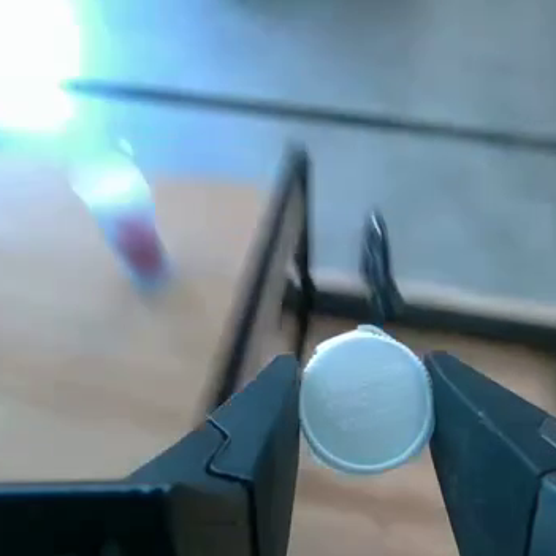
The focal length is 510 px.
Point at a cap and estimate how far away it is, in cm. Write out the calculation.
Position in the image: (365, 382)
Endpoints: (366, 327), (366, 472)
Apparent size = 472 - 327 = 145 px
True size: about 2.7 cm
Distance from the camera = focal length * true size / apparent size = 510 * 2.7 / 145 = 9.5 cm
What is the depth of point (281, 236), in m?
0.235
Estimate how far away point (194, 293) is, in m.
0.260
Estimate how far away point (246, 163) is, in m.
1.762
